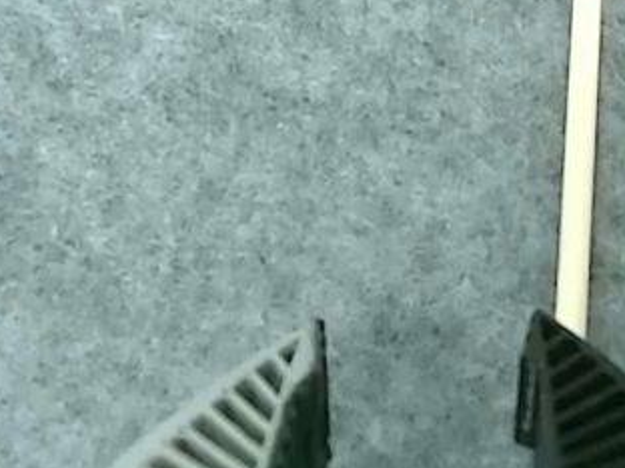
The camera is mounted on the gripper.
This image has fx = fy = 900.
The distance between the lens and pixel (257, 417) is one hundred ten millimetres.
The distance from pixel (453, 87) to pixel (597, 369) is seventy-nine millimetres.
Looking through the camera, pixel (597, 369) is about one hundred eighteen millimetres away.
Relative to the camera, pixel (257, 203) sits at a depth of one hundred seventy-three millimetres.
